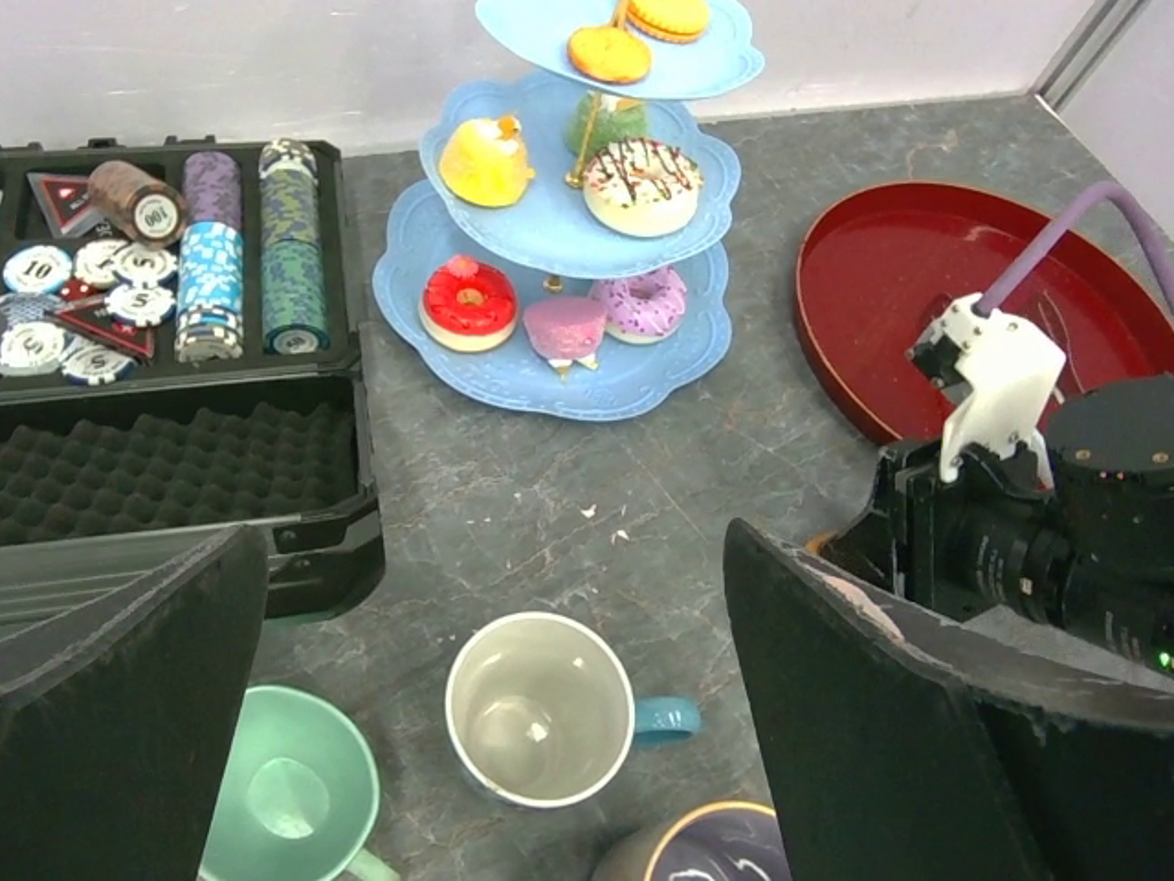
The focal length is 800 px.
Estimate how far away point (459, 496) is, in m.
0.501
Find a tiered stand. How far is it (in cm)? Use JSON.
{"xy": [540, 239], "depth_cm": 47.1}
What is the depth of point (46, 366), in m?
0.460
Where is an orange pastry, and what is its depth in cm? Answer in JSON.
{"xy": [611, 55], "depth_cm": 39.7}
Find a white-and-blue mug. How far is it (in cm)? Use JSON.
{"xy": [545, 714], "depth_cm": 43.0}
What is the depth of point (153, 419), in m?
0.449
